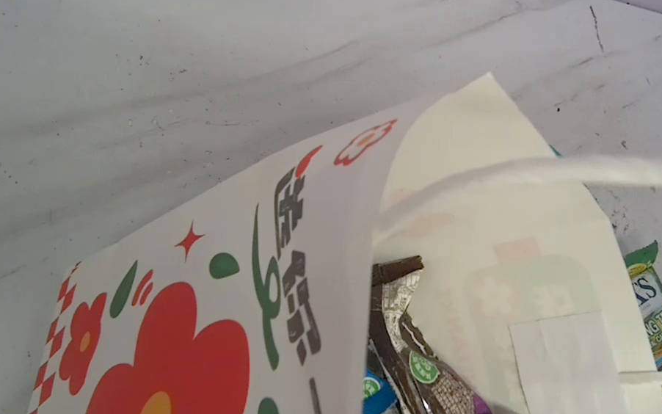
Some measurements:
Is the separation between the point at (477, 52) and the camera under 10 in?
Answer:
nope
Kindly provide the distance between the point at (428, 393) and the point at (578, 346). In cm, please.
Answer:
7.1 cm
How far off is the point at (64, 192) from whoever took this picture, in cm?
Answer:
37.4 cm
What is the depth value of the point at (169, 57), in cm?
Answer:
44.4 cm
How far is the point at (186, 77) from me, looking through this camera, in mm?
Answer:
441 mm
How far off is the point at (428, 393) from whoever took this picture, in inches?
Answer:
9.1 in
